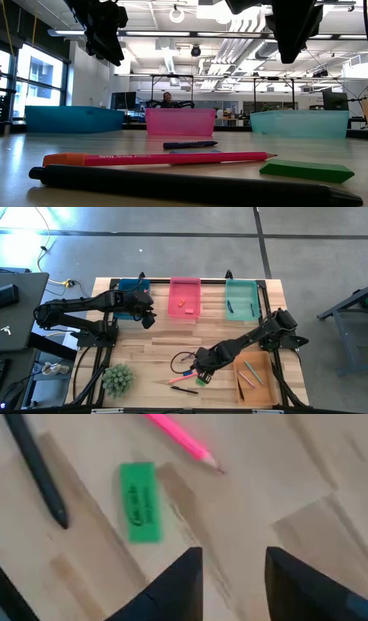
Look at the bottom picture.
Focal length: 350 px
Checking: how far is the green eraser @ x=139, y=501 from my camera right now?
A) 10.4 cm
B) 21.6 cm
B
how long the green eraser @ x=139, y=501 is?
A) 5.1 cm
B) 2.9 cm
A
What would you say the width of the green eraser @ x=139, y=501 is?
2.3 cm
